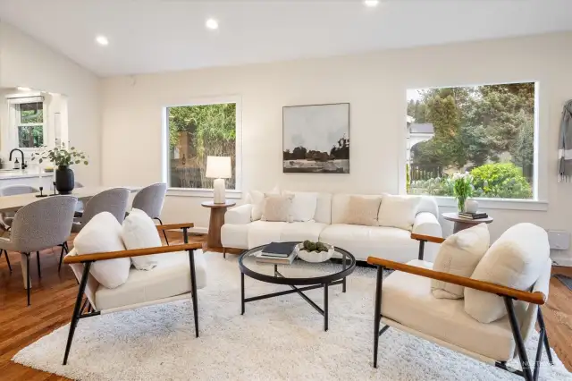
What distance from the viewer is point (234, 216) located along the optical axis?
4324 millimetres

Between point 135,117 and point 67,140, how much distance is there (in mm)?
1094

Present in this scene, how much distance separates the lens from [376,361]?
2.09 meters

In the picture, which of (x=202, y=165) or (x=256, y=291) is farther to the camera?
(x=202, y=165)

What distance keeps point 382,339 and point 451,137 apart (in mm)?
3106

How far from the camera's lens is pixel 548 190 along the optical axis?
4082mm

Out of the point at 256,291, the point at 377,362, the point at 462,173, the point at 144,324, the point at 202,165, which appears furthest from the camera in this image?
the point at 202,165

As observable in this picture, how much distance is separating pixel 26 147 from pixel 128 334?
5195mm

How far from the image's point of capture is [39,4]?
173 inches

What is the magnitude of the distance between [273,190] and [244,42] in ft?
6.55

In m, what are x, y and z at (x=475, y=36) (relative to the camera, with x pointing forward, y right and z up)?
(4.15, 2.19, 1.79)

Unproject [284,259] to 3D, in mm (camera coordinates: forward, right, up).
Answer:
(2719, -10, -527)

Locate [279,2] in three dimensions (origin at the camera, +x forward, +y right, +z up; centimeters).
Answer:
(388, -7, 204)

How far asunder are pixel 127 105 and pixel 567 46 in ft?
20.2

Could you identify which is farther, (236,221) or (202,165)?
(202,165)

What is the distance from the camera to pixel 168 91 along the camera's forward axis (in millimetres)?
5793

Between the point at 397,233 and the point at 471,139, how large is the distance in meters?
1.74

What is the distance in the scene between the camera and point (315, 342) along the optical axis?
233 cm

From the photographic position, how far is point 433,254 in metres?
3.69

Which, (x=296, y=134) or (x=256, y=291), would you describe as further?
(x=296, y=134)

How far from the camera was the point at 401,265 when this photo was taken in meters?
2.01

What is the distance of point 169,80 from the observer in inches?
227

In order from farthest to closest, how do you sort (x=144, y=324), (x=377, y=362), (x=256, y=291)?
(x=256, y=291) → (x=144, y=324) → (x=377, y=362)
